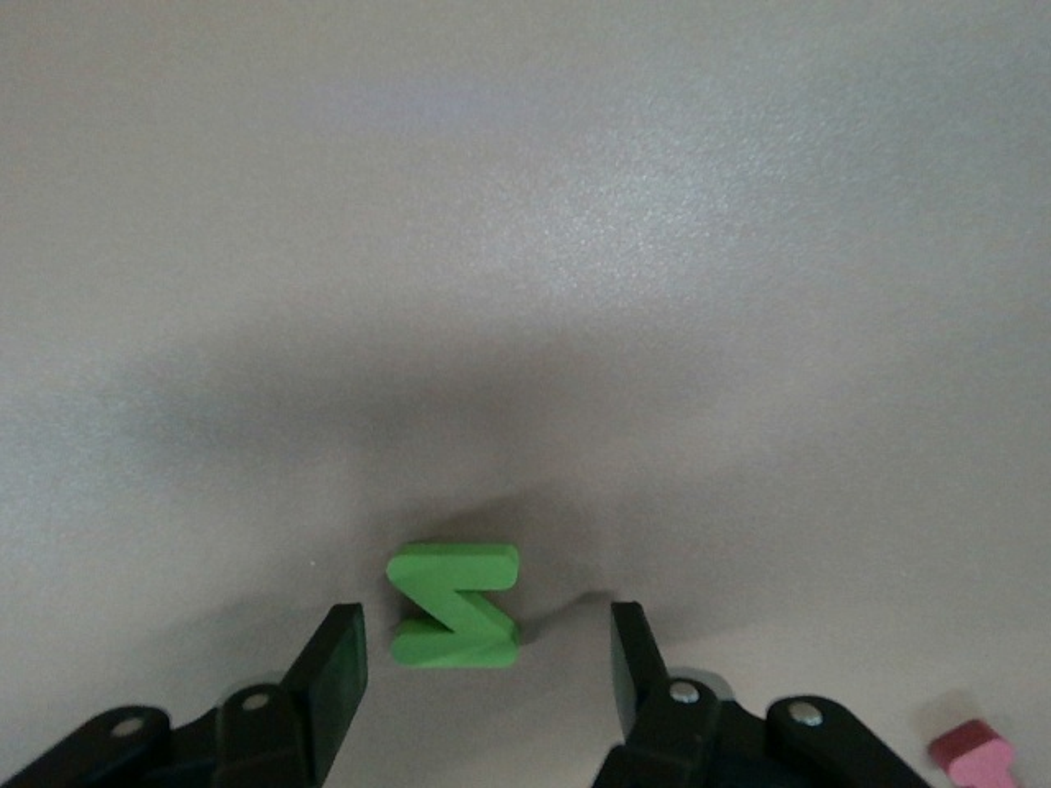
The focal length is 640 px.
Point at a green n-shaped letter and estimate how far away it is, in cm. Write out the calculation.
Pixel: (468, 632)
Edge pixels: (453, 544), (453, 667)
Size in the image = 667 - 544 = 123 px
Real size ≈ 3.1 cm
Depth = focal length × real size / size in the image = 640 × 3.1 / 123 = 16.1 cm
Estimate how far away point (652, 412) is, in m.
0.15
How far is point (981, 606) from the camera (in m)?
0.16
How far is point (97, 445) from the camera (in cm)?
15.5
